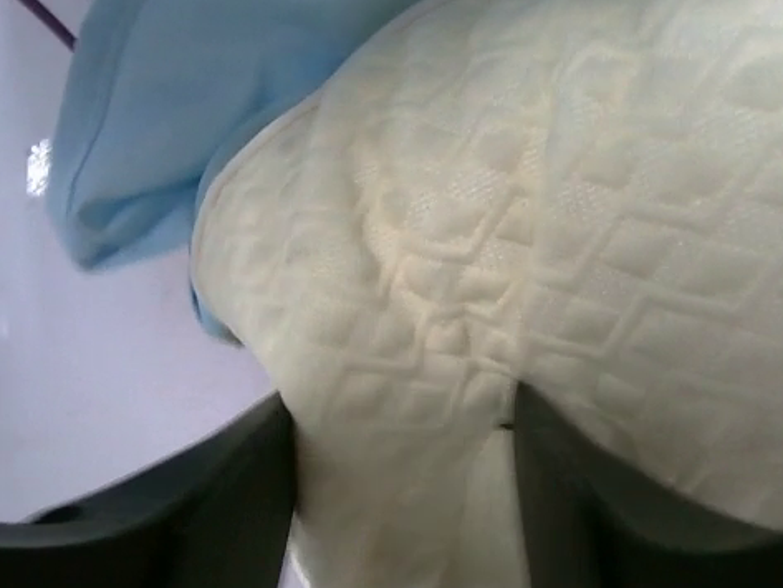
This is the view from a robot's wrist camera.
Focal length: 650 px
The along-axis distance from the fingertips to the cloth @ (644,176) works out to 9 millimetres.
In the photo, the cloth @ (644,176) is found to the right of the gripper.
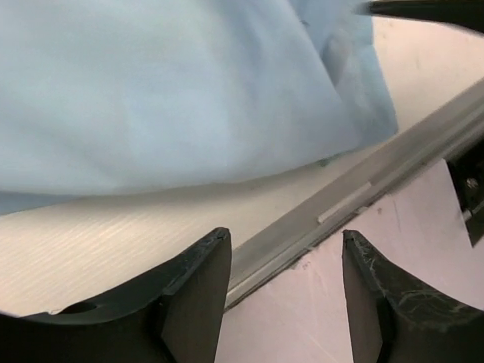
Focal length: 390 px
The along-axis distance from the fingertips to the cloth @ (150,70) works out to 90 millimetres.
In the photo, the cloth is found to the left of the gripper.
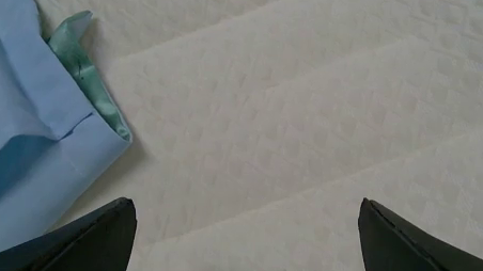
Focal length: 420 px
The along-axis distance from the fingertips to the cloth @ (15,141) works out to 62 millimetres.
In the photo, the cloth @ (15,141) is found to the left of the gripper.
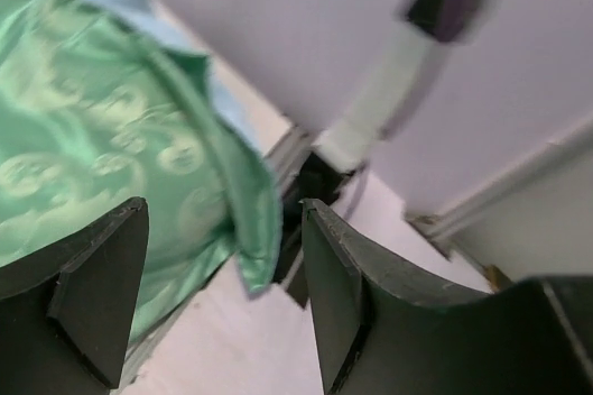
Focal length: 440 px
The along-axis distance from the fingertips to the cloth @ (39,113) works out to 228 millimetres.
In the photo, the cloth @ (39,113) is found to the left of the gripper.
